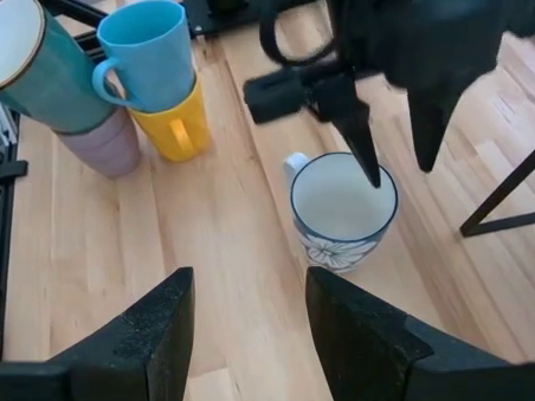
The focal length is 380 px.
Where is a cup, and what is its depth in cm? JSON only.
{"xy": [165, 57], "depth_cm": 36.7}
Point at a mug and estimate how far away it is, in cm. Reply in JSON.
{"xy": [27, 66], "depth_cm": 31.3}
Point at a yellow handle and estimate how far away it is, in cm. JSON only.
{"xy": [178, 125], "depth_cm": 41.6}
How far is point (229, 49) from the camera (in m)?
0.585
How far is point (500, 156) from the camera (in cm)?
41.7
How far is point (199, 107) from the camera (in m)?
0.444
